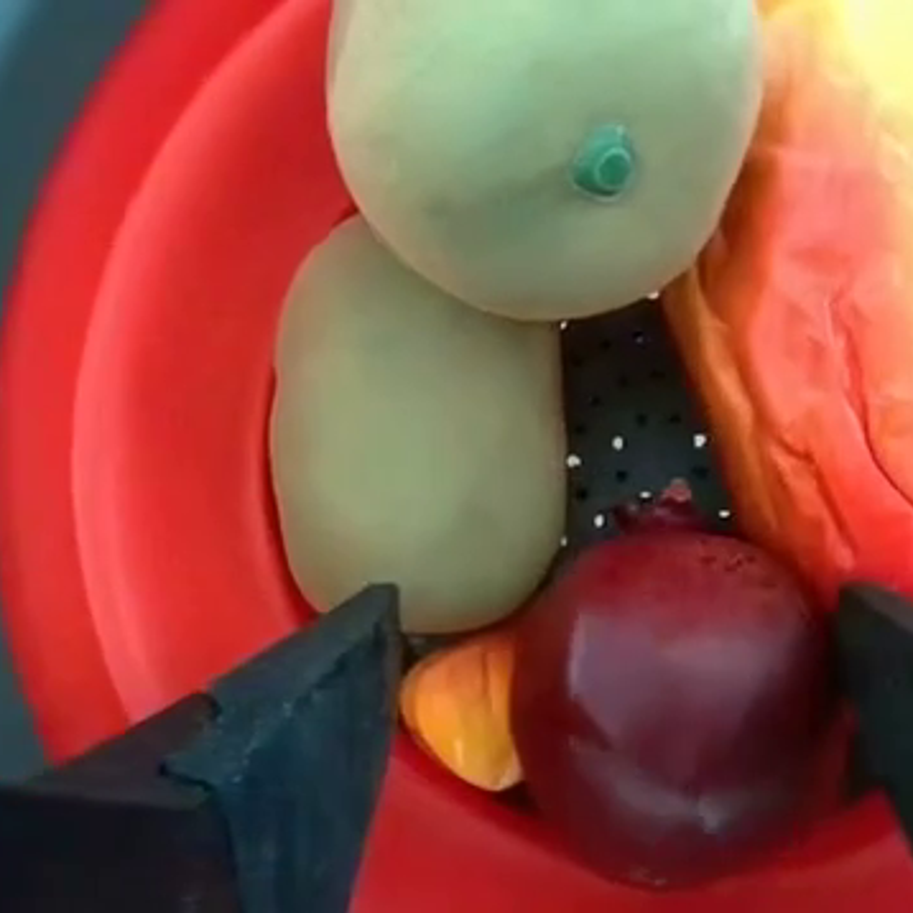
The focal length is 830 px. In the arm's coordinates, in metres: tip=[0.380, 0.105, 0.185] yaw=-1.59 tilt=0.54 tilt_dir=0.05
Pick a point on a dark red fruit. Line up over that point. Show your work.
Dark red fruit: at (674, 689)
Spot straight below the gripper: (615, 612)
Offset right in the image ≈ 0.006 m
Offset up in the image ≈ -0.009 m
Image right, in the arm's axes = (cos(yaw), sin(yaw)) = (cos(-1.59), sin(-1.59)) = (-0.019, -1.000)
Image up, in the arm's axes = (-sin(yaw), cos(yaw)) = (1.000, -0.019)
Move = offset right × image right + offset up × image up = 0.006 × (-0.019, -1.000) + (-0.009) × (1.000, -0.019) = (-0.009, -0.006) m
Goal = tip + move = (0.380, 0.105) + (-0.009, -0.006) = (0.371, 0.099) m
Length of the move = √((-0.009)² + (-0.006)²) = 0.011 m
Lined up already (within 0.02 m)? 0.011 < 0.02, so yes
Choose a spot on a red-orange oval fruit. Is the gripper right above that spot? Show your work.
Red-orange oval fruit: at (904, 358)
Spot straight below the gripper: (615, 612)
Offset right in the image ≈ 0.035 m
Offset up in the image ≈ 0.032 m
Image right, in the arm's axes = (cos(yaw), sin(yaw)) = (cos(-1.59), sin(-1.59)) = (-0.019, -1.000)
Image up, in the arm's axes = (-sin(yaw), cos(yaw)) = (1.000, -0.019)
Move = offset right × image right + offset up × image up = 0.035 × (-0.019, -1.000) + 0.032 × (1.000, -0.019) = (0.031, -0.036) m
Goal = tip + move = (0.380, 0.105) + (0.031, -0.036) = (0.411, 0.069) m
Length of the move = √(0.031² + (-0.036)²) = 0.048 m
Lined up (within 0.02 m)? 0.048 ≥ 0.02, so no
